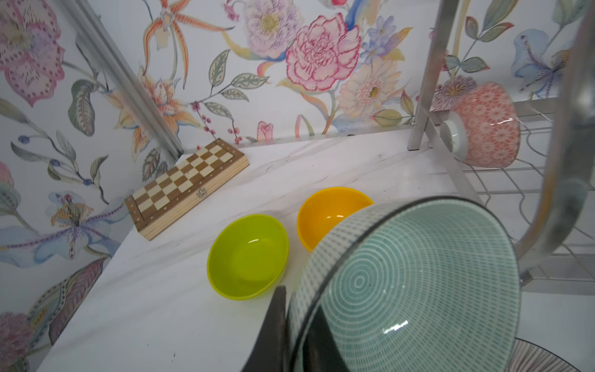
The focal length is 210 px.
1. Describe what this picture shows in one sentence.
A dark gripper is at the rim of a pale bowl above a white marbled surface with a green bowl, an orange bowl, a checkered wooden board and a metal rack holding a pink patterned bowl, in front of a floral wall.
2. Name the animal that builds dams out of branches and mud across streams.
The beaver
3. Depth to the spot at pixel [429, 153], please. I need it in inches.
Depth: 16.0 inches.
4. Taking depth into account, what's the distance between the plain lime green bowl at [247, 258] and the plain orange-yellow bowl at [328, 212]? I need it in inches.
They're about 5.5 inches apart.
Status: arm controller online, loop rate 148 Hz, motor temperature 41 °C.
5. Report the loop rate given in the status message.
148 Hz
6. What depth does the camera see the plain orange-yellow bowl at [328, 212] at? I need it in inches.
12.7 inches or so.
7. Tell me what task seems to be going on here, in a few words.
Moving bowls, perhaps to or from a rack
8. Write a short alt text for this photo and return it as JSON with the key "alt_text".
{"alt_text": "A gripper by a large pale bowl, with green and orange bowls, a checkered board and a metal rack on a white surface against floral wallpaper."}
